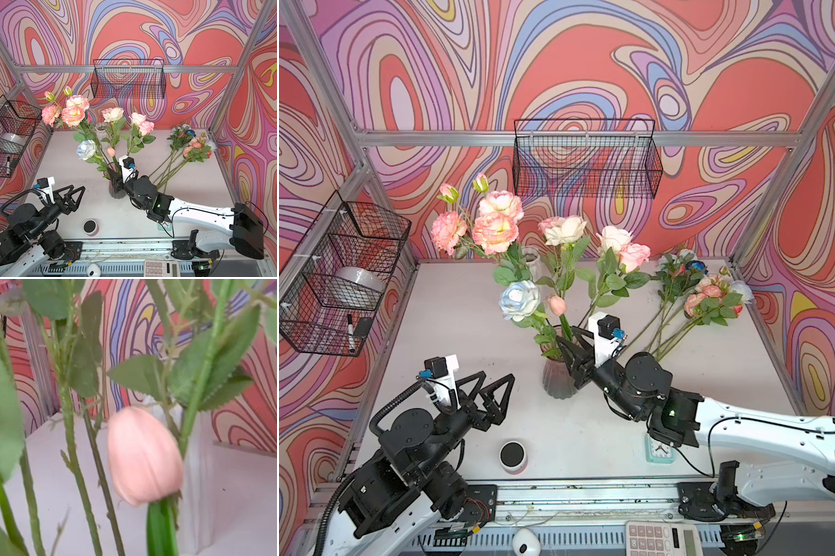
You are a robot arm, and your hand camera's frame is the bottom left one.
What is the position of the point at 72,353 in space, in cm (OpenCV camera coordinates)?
(-4.1, -3.7, 19.3)

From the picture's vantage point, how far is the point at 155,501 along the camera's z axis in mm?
157

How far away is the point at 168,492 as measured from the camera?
154mm

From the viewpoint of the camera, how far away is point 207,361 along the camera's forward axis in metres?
0.168

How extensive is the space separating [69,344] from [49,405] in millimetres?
717

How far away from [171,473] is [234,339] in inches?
2.59

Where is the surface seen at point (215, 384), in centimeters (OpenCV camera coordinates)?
(3.3, -1.5, 16.7)

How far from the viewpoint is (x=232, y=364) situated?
163mm

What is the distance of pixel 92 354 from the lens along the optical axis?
22.0 centimetres

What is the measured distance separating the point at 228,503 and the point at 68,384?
42.3 cm

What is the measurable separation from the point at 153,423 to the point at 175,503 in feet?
0.121

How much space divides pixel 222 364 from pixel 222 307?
0.99 inches

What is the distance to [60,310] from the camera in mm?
186

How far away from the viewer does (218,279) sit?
179mm

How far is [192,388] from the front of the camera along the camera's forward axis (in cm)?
17.8

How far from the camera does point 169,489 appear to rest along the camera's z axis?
0.153 m

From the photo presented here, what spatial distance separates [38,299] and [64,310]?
0.058ft

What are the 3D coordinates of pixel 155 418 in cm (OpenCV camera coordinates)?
(0.6, 0.0, 16.2)
